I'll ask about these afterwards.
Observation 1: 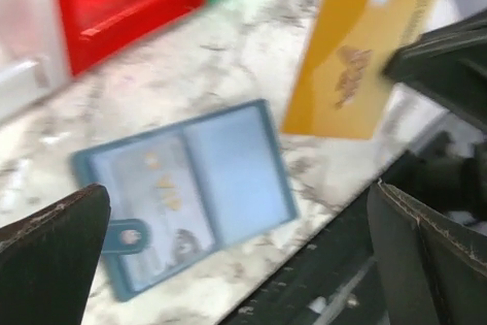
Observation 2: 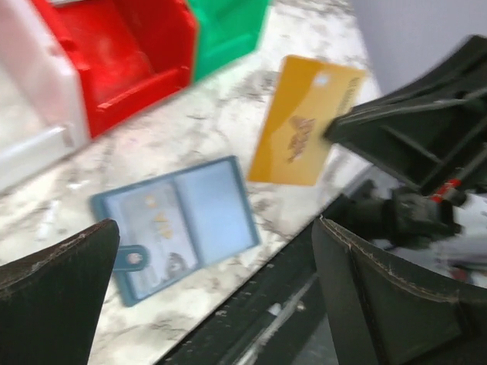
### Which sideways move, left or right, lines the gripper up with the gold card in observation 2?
right

